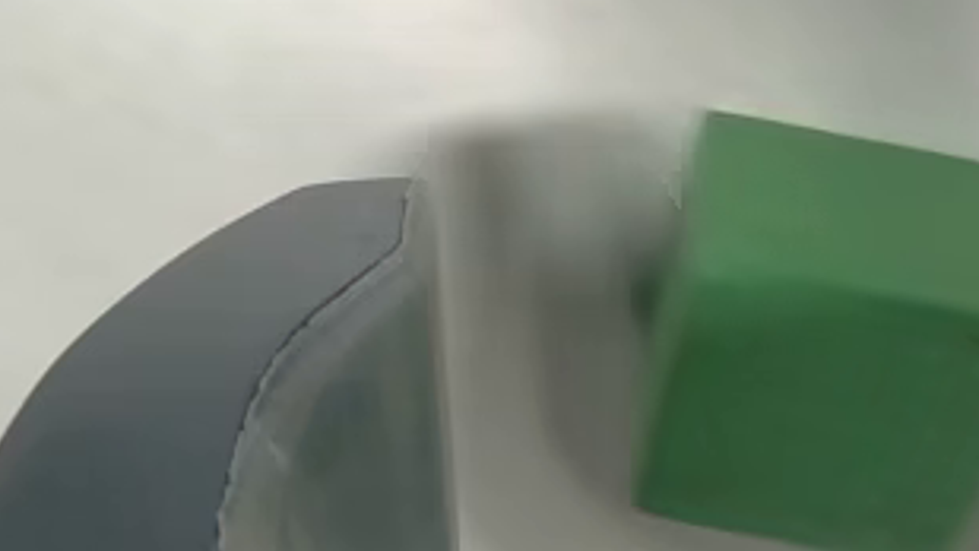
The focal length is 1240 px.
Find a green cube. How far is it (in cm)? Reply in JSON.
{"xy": [853, 321], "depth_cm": 13.7}
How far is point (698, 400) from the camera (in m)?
0.147
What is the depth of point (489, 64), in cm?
17.2
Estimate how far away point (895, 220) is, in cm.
14.9
